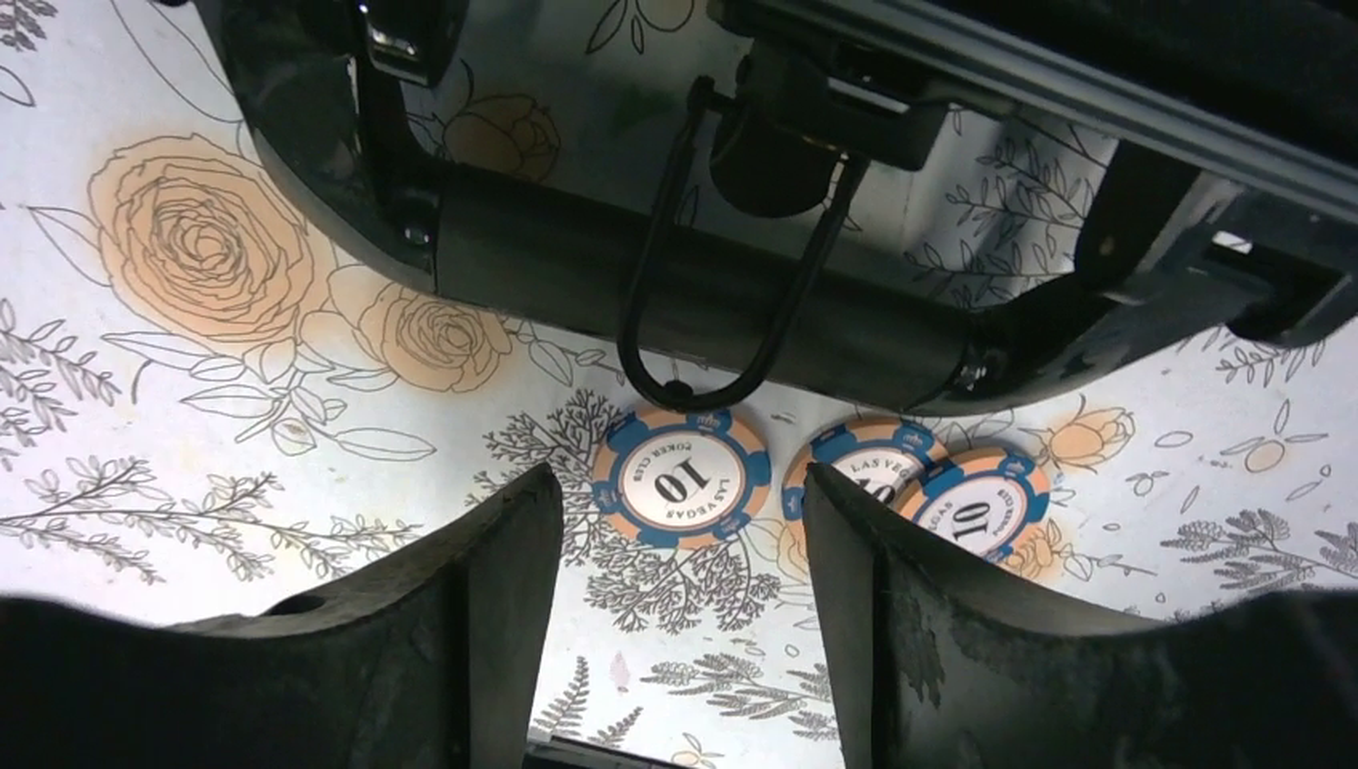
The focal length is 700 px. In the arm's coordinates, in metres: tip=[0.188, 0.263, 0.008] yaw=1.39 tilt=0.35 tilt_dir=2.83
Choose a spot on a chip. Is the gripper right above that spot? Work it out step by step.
Chip: pixel (681, 463)
Spot straight below the gripper: (681, 467)
Gap right in the picture: about 0.000 m
Gap up in the picture: about 0.001 m
Picture right, in the arm's axes = (cos(yaw), sin(yaw)) = (cos(1.39), sin(1.39)) = (0.180, 0.984)
Picture up, in the arm's axes = (-sin(yaw), cos(yaw)) = (-0.984, 0.180)
Move = gap right * picture right + gap up * picture up = 0.000 * (0.180, 0.984) + 0.001 * (-0.984, 0.180) = (-0.001, 0.000) m
Target = tip + move = (0.188, 0.263) + (-0.001, 0.000) = (0.187, 0.263) m
Distance to move = sqrt((-0.001)^2 + 0.000^2) = 0.001 m
Lined up (within 0.02 m)? 0.001 < 0.02, so yes
